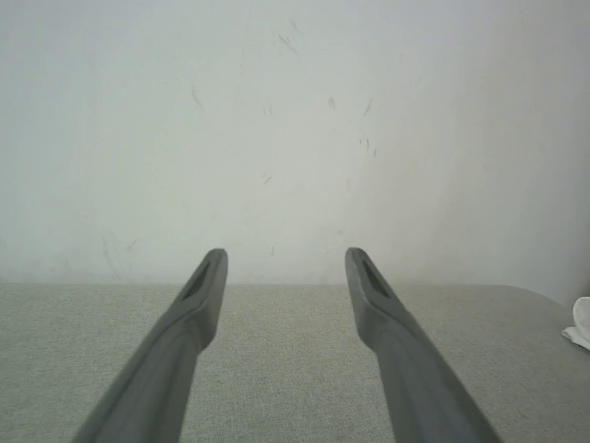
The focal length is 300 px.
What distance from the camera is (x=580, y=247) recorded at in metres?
0.771

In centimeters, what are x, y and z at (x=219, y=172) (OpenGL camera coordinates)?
(-10.9, 7.0, -43.4)

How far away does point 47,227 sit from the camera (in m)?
0.396

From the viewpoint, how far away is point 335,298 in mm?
392

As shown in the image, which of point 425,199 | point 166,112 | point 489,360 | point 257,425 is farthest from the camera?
point 425,199

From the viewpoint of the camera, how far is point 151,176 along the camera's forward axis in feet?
1.345

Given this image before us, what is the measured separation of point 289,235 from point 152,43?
32.5cm

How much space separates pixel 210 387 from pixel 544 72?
722 mm

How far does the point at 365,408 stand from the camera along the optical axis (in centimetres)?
24.2

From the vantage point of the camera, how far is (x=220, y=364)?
0.259 metres

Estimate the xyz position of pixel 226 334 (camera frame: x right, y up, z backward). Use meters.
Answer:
(-0.067, -0.109, -0.297)

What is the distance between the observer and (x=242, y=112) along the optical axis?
0.412 meters

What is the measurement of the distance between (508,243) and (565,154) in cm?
22.3

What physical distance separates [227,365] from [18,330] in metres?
0.193

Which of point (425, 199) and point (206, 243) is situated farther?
point (425, 199)

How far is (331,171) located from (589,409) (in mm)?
406

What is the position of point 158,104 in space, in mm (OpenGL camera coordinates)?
(-174, 149, -379)

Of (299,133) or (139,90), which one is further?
(299,133)

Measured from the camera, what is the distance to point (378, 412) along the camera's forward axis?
239 mm

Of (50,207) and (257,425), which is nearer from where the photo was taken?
(257,425)

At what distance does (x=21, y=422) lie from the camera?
0.630 feet

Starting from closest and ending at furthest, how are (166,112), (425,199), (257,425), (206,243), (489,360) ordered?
(257,425)
(489,360)
(166,112)
(206,243)
(425,199)

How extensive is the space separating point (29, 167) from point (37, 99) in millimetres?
83
